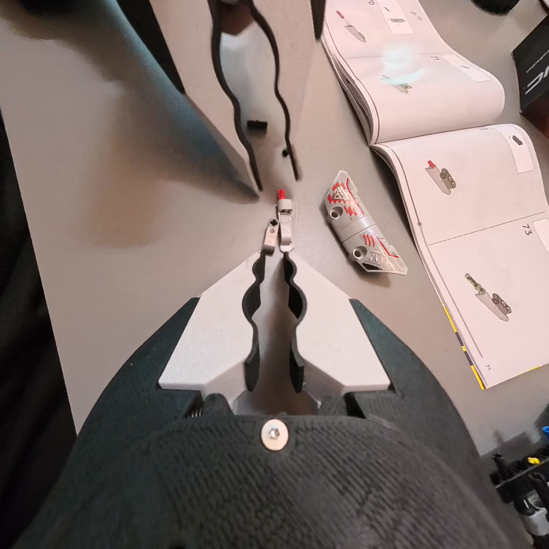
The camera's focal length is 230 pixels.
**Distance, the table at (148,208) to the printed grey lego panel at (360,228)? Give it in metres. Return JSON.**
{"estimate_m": 0.145}

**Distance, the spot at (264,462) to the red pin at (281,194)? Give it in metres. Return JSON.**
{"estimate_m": 0.153}

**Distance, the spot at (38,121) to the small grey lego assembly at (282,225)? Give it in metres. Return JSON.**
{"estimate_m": 0.190}

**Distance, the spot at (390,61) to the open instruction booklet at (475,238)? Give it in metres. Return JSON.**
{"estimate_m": 0.178}

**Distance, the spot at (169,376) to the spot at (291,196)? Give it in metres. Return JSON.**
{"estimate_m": 0.144}

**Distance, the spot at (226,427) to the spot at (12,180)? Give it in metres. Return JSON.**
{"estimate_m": 0.225}

